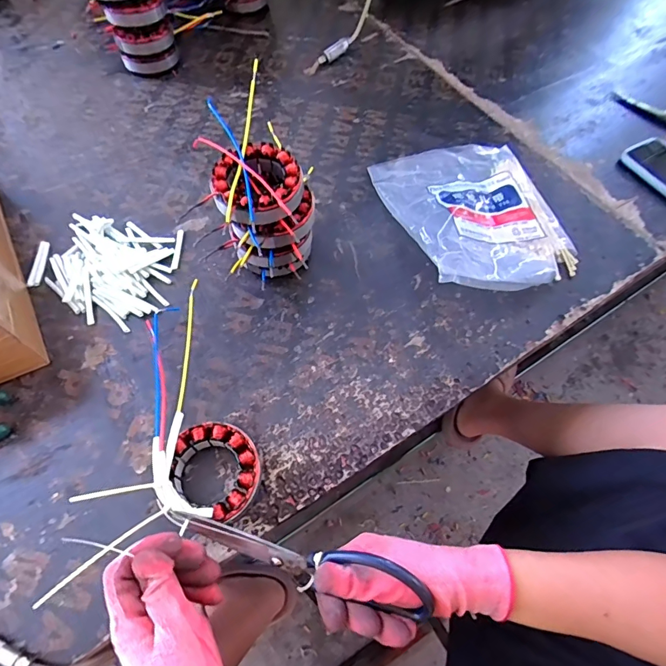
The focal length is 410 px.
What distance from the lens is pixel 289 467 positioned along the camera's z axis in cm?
38.7

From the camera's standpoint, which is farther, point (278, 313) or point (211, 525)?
point (278, 313)

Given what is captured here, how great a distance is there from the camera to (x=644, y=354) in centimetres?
107.7

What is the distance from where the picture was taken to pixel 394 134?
618 millimetres

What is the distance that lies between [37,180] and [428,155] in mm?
536

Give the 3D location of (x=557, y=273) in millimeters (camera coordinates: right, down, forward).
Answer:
(264, -70, 485)

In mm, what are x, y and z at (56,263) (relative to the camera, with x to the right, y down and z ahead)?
(-321, -81, 479)

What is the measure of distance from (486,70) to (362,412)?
2.118 ft

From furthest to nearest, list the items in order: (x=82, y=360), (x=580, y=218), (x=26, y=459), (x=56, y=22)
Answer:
(x=56, y=22) > (x=580, y=218) > (x=82, y=360) > (x=26, y=459)

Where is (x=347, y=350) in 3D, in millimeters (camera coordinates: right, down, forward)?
(15, 18, 447)

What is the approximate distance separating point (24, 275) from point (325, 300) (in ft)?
1.133

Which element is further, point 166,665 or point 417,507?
point 417,507

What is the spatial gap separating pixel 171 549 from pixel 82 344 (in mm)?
250

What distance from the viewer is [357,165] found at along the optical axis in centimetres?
58.6

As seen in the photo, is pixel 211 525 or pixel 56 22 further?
pixel 56 22

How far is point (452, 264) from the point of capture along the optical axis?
0.426 m

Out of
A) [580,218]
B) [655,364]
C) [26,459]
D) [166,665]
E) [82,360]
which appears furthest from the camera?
[655,364]

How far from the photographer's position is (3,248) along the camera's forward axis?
459 millimetres

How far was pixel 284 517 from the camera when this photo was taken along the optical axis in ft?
1.205

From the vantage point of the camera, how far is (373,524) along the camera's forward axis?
87.6cm

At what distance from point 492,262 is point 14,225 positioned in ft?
1.893

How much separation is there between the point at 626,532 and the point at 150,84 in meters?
0.871

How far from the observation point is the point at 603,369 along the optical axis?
40.76 inches
